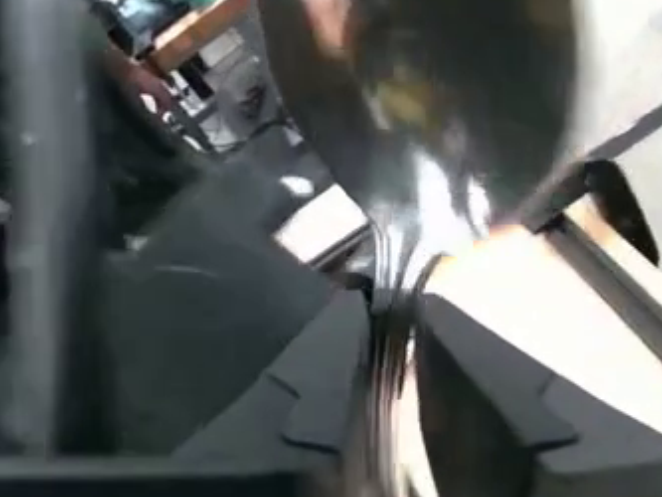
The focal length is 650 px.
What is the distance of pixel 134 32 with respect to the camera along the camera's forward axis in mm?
1759

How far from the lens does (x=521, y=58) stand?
93mm

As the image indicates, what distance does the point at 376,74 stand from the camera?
99 millimetres

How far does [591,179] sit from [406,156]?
0.44 m

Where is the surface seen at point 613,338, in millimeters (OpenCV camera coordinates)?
(177, 56, 410)

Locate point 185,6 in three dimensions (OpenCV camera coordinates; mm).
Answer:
(-398, -663, 1739)

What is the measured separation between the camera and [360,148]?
0.10m

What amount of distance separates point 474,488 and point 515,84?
2.19 inches

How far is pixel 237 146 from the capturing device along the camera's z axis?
267.9 centimetres

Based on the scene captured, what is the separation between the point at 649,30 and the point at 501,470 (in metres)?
2.29

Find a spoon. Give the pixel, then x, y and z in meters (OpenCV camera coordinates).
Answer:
[410, 40], at (0.012, -0.031, 0.097)

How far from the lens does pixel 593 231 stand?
0.46 m

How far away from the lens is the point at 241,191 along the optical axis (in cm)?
13.5

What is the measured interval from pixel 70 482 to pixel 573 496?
4.0cm

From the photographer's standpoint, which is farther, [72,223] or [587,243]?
[587,243]

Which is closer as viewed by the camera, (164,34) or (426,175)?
(426,175)

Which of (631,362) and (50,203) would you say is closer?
(50,203)

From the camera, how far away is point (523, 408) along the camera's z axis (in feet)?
0.22
